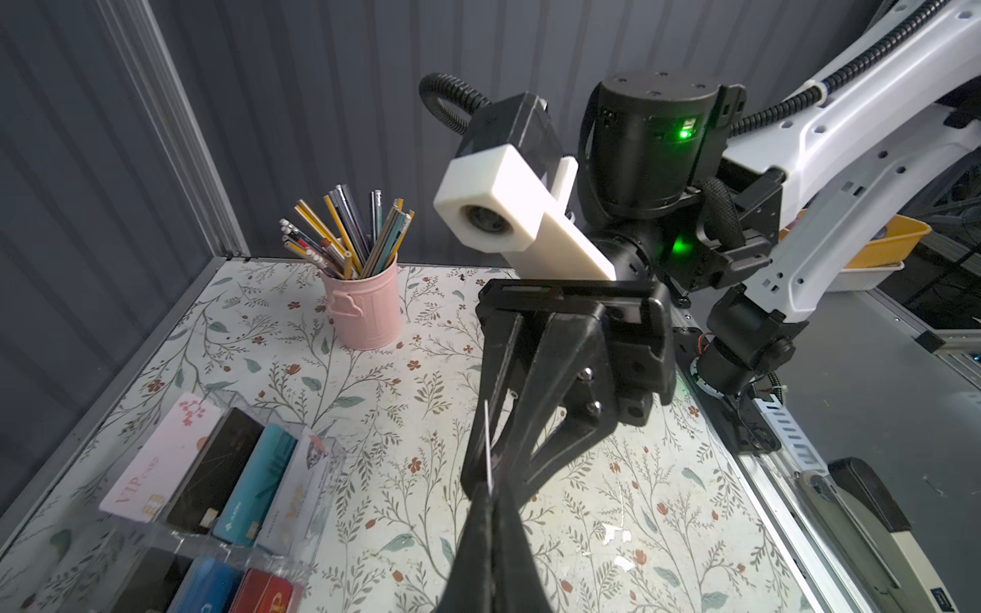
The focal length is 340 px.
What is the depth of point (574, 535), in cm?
34.2
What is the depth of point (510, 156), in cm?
11.0
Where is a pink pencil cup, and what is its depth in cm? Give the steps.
Pixel: (363, 303)
Endpoints: (330, 314), (398, 301)
Apparent span = √((398 - 330)² + (314 - 301)²) = 69 px
True span ≈ 8.4 cm
Distance from the camera = focal length · true span / apparent span = 340 · 8.4 / 69 = 41.4 cm
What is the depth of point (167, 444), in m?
0.263
